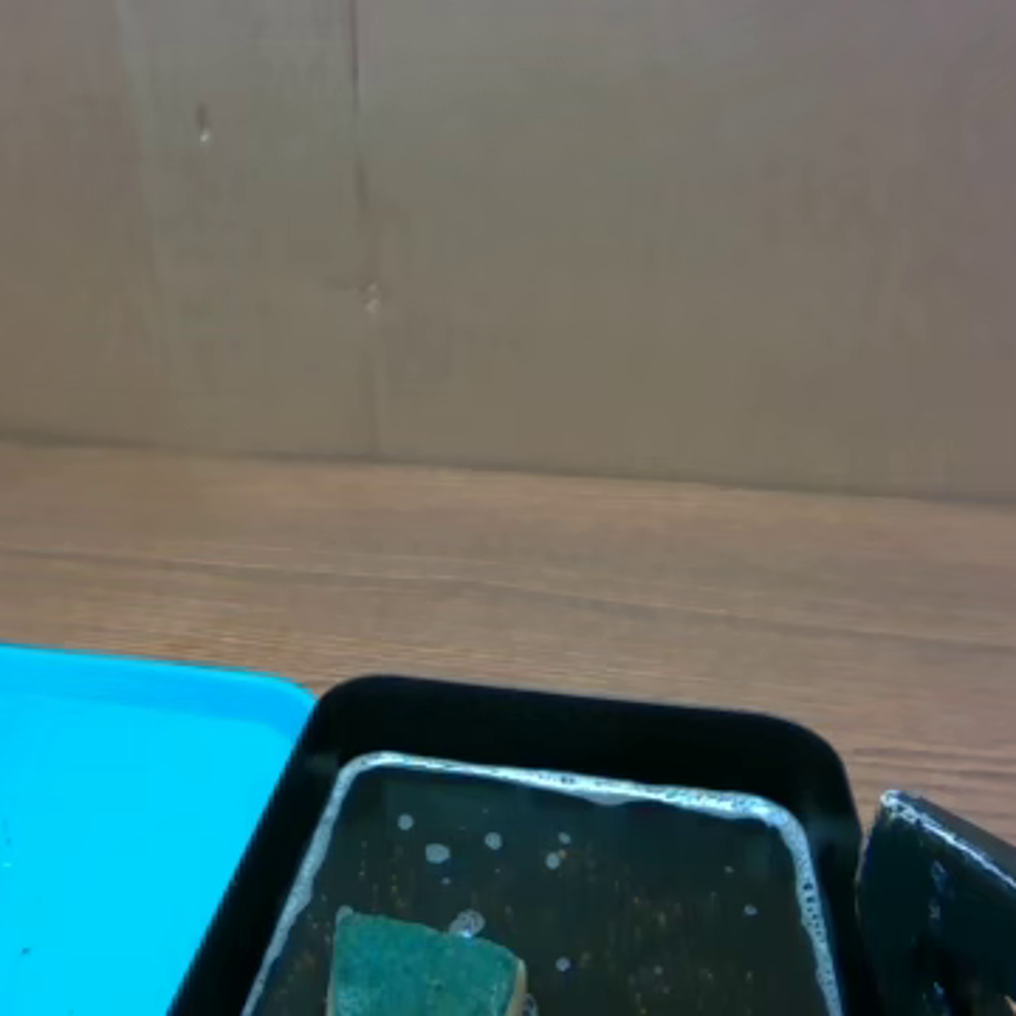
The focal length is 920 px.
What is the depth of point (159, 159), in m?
0.590
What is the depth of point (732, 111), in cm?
50.9
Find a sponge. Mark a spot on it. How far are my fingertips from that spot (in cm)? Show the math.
Where the fingertips would meet: at (416, 841), depth ≈ 9.5 cm
Sponge: at (410, 972), depth ≈ 25.2 cm
Ahead = object depth - fingertip depth = 25.2 - 9.5 = 15.7 cm
Right of the fingertips ≈ -0.2 cm
Down from the fingertips ≈ 9.4 cm
Total distance = √(ahead² + right² + down²) = √(15.7² + (-0.2)² + 9.4²) = 18.3 cm
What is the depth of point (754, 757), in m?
0.333
